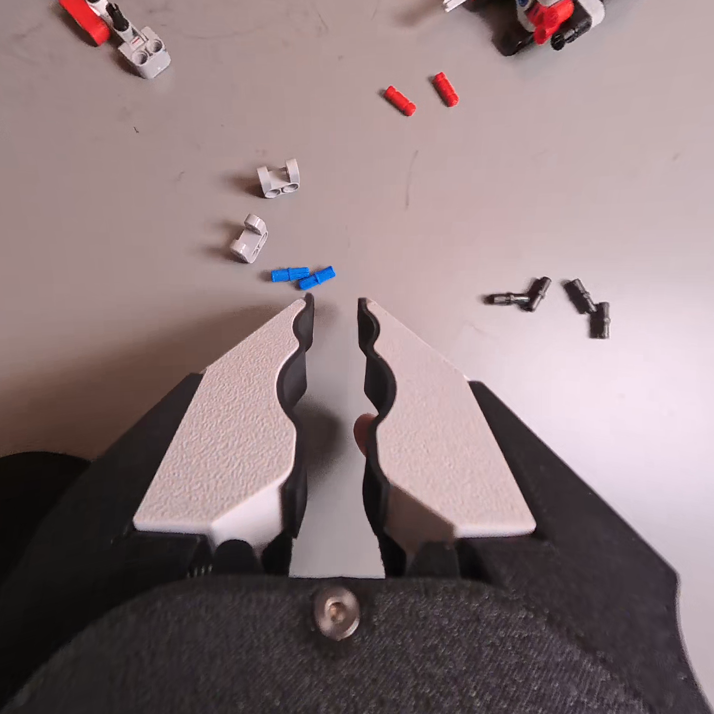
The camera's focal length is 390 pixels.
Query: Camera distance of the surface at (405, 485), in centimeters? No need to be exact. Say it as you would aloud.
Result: seven centimetres
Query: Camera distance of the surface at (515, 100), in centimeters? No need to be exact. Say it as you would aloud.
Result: eighteen centimetres
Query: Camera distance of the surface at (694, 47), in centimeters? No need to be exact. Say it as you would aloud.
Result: nineteen centimetres
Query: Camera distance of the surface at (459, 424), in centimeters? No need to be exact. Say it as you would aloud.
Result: eight centimetres
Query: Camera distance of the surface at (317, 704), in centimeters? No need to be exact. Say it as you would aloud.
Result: four centimetres
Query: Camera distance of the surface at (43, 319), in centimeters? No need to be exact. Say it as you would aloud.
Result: fifteen centimetres
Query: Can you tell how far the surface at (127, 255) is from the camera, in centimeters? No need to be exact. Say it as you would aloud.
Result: sixteen centimetres
